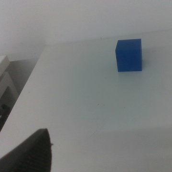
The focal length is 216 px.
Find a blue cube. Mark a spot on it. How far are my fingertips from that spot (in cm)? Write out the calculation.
Where the fingertips would meet: at (118, 142), depth ~ 11.9 cm
Blue cube: at (129, 54), depth ~ 40.8 cm
Forward = object depth - fingertip depth = 40.8 - 11.9 = 28.9 cm
Right of the fingertips ~ 3.0 cm
Down from the fingertips ~ -9.1 cm
Straight-line distance = sqrt(forward**2 + right**2 + down**2) = sqrt(28.9**2 + 3.0**2 + (-9.1)**2) = 30.4 cm
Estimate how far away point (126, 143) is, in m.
0.29
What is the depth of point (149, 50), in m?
0.51
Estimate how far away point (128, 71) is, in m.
0.44
